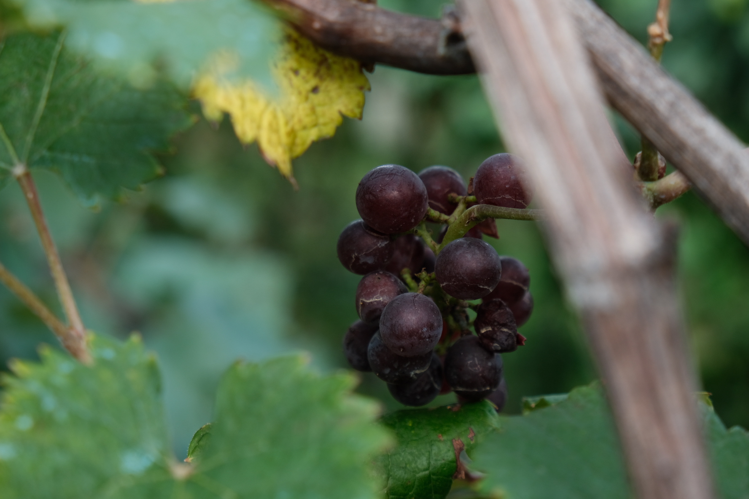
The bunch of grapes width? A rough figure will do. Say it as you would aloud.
Four centimetres.
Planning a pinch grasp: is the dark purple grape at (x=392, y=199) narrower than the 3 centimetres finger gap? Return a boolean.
True
